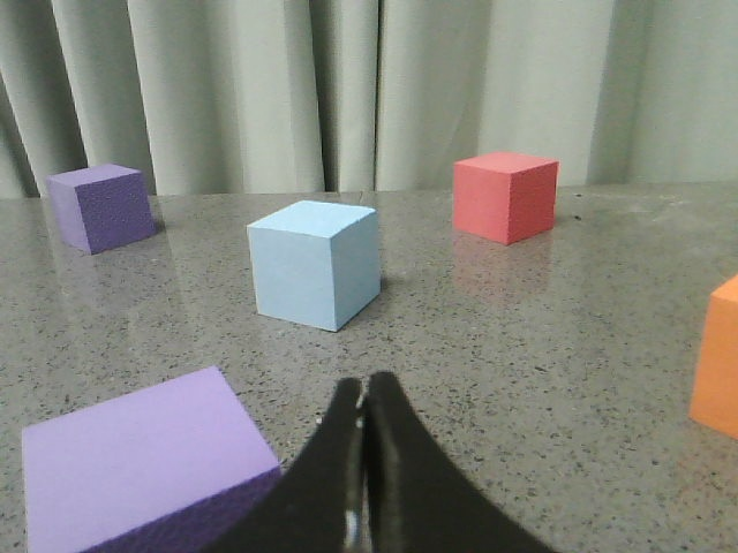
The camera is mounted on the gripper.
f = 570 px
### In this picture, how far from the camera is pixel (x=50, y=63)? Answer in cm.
64.8 cm

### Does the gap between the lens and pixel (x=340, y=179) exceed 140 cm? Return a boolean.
False

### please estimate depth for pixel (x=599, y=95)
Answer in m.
0.582 m

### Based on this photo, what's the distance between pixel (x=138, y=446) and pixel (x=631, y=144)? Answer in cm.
61.7 cm

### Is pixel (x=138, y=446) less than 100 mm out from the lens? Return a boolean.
False

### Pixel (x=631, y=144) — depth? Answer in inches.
24.9 in

